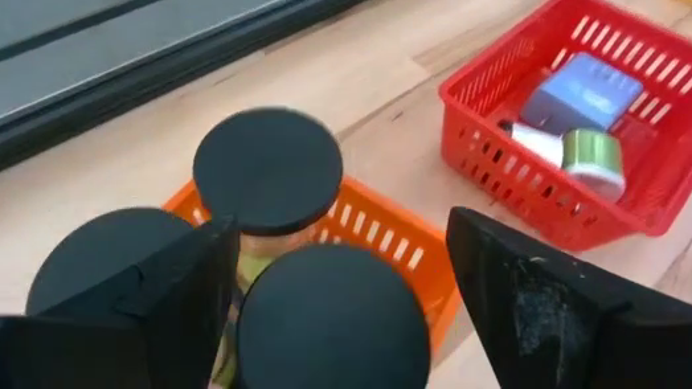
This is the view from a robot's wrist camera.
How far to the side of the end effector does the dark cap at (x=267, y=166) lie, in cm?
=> About 2.3 cm left, I think.
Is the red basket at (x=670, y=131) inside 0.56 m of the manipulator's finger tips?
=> yes
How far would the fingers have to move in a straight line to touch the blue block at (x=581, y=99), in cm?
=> Distance is 21.8 cm.
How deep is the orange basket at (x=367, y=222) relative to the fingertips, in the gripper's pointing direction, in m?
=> 0.067 m or so.
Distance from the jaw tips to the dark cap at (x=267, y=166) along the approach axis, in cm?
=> About 2.4 cm along the axis.
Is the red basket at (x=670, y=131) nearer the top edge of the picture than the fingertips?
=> Yes.
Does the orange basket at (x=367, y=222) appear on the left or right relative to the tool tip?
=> My answer: right.
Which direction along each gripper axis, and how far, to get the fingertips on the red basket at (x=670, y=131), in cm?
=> The fingertips will meet the red basket at (x=670, y=131) after a gripper-frame move of 21.2 cm right, 2.0 cm down and 15.6 cm forward.
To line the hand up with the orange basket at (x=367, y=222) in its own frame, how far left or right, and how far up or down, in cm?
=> Move the gripper 1.4 cm right and 3.5 cm down.
